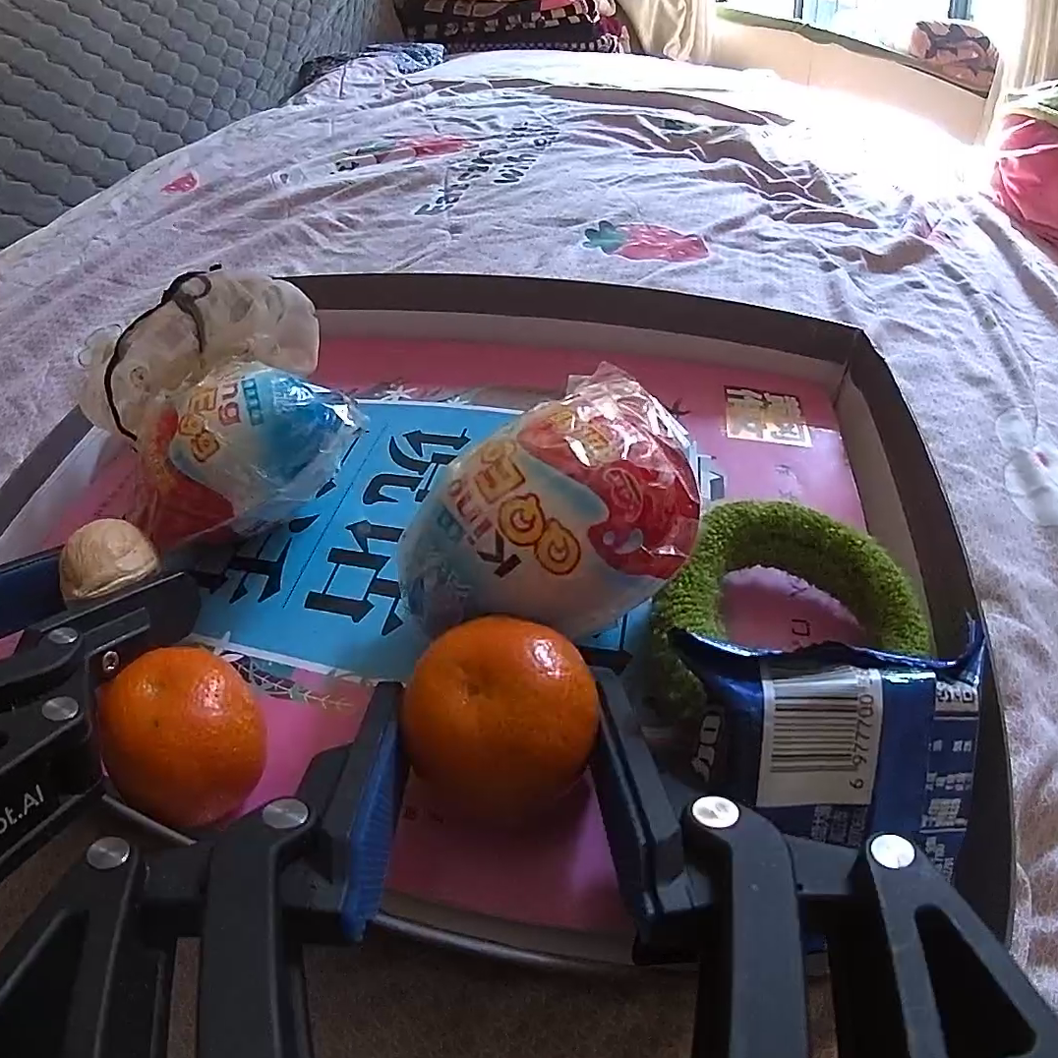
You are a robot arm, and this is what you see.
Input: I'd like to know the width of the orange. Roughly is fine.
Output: Around 3 centimetres
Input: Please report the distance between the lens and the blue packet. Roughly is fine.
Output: Around 8 centimetres
